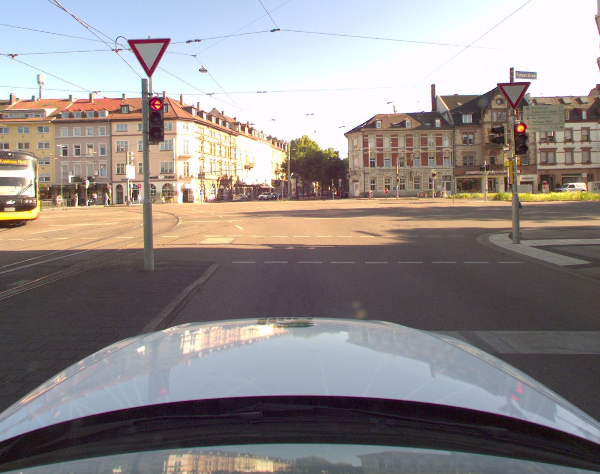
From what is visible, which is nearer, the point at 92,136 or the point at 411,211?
the point at 411,211

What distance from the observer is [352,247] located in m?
8.84

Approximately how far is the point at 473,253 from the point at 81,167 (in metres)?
63.6

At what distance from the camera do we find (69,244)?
9558mm

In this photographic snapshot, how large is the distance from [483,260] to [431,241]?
8.46ft

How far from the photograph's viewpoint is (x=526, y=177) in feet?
192

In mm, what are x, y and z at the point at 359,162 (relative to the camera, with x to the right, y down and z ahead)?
(10064, -12505, 57434)

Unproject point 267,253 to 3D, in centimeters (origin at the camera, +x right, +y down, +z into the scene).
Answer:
(-77, 35, 799)

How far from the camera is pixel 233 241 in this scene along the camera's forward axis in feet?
30.7

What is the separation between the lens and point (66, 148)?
2148 inches

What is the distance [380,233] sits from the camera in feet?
37.9

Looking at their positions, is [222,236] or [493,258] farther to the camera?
[222,236]

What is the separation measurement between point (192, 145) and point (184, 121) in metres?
4.26

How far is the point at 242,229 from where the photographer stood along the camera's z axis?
12.4m

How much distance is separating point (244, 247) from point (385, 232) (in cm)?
518

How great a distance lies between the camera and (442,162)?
57615 mm

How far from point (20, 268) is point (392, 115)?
6233 centimetres

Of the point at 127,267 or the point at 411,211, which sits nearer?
the point at 127,267

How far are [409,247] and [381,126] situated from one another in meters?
52.3

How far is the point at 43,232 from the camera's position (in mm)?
12451

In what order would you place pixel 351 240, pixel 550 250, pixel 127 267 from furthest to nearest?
pixel 351 240, pixel 550 250, pixel 127 267

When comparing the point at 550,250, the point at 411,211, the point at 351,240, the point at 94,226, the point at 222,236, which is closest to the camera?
the point at 550,250

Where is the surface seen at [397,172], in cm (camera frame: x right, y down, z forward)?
(1479, -990, 5252)
